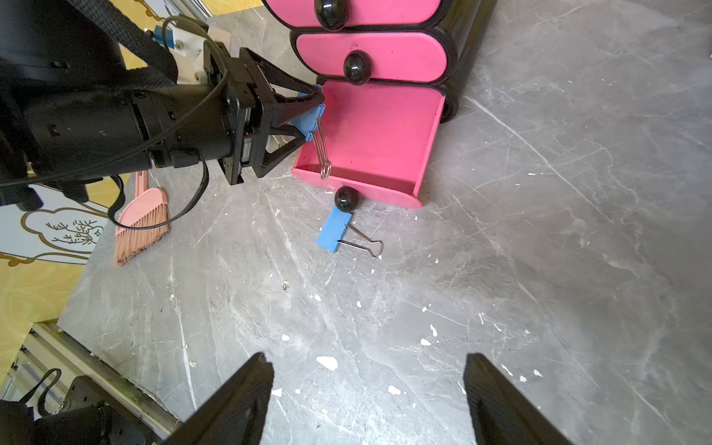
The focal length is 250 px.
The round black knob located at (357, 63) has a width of 2.9 centimeters.
